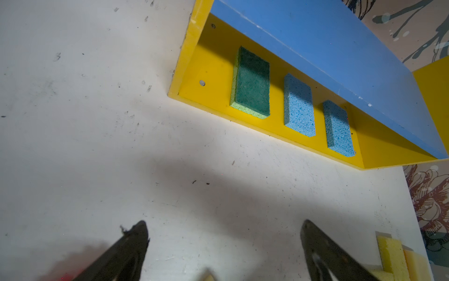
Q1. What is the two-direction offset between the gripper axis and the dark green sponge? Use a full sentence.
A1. Aligning the claw with the dark green sponge in the tool frame takes 2.1 inches to the right and 1.7 inches up.

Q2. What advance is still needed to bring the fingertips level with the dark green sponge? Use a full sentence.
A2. Measured along the approach axis, the fingertips are short of the dark green sponge by 8.8 inches.

